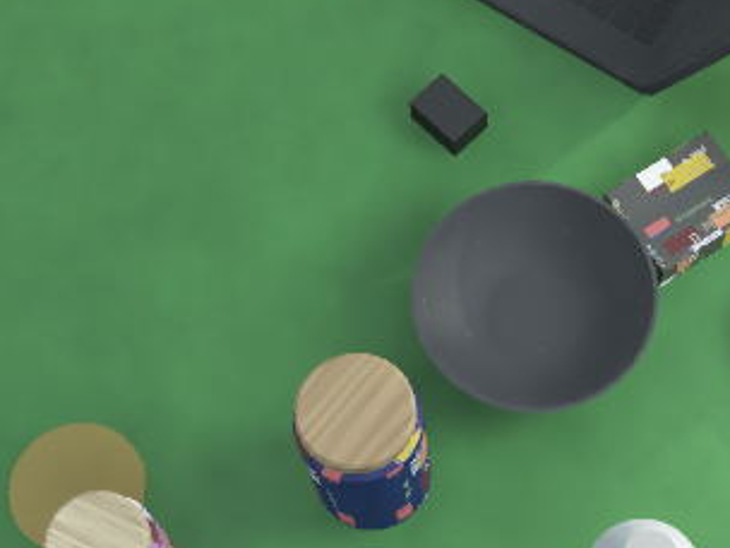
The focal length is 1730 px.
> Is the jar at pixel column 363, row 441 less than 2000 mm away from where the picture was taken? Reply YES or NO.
YES
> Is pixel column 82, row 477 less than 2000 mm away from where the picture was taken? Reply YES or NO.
YES
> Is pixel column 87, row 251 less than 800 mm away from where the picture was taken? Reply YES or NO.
NO
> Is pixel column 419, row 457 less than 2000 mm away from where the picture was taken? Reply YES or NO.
YES
